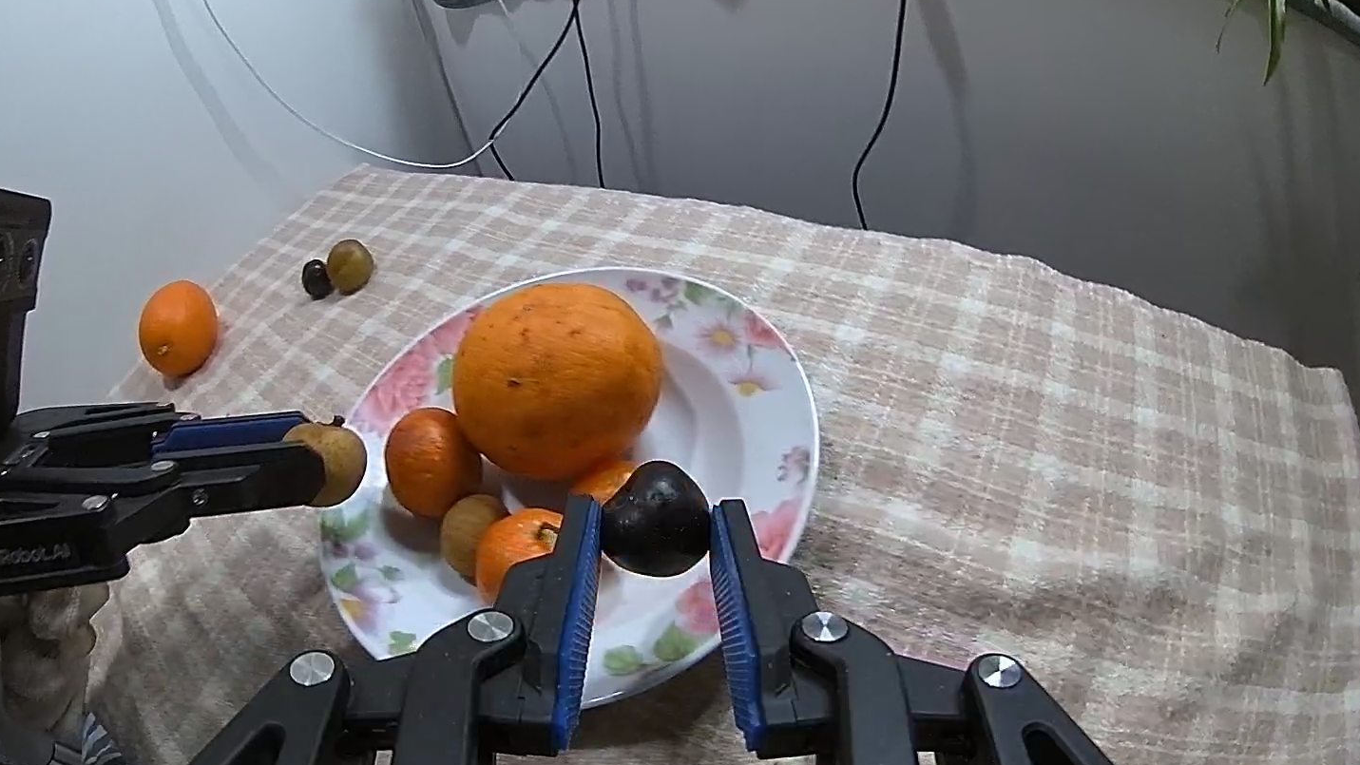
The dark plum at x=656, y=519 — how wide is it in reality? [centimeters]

About 2.3 cm, judging by the image.

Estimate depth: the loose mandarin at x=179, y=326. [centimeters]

30.7 cm.

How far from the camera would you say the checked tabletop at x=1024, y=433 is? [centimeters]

Roughly 19.3 cm from the viewpoint.

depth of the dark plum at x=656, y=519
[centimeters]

That's 11.7 cm.

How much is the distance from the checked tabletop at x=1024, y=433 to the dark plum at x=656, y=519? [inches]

It's about 6.4 in.

